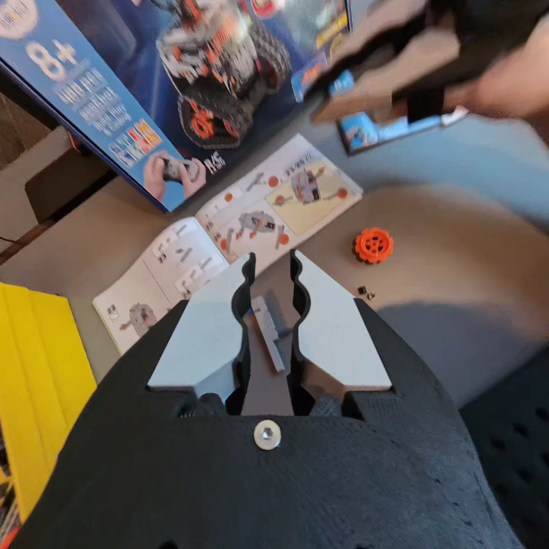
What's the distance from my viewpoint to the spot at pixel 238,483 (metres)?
0.043 m.
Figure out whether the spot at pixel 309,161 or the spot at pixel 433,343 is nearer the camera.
The spot at pixel 433,343.
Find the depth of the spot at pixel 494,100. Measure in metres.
0.174 m.
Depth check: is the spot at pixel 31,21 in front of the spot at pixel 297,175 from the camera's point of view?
Yes.
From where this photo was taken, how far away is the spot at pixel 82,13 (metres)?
0.178 m.
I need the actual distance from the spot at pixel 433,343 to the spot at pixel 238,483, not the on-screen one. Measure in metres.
0.257 m.
